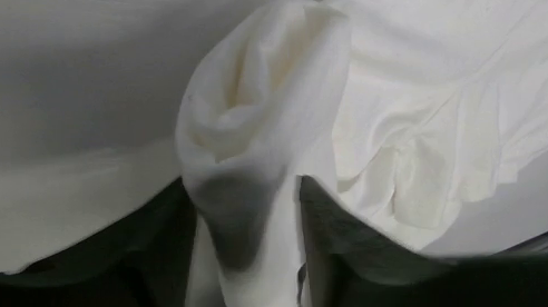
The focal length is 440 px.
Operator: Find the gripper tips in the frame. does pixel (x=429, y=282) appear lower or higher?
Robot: lower
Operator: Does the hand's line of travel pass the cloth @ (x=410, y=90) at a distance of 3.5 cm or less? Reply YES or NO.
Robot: NO
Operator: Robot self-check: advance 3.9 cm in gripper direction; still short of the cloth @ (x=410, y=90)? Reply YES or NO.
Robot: YES
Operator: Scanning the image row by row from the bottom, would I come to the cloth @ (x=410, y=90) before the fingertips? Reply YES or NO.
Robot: NO
